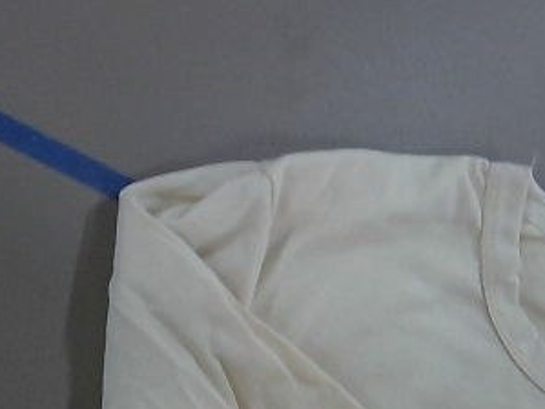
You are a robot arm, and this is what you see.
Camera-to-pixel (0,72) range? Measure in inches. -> 10.9
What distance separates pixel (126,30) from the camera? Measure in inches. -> 11.8
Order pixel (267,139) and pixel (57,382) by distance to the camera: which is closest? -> pixel (57,382)
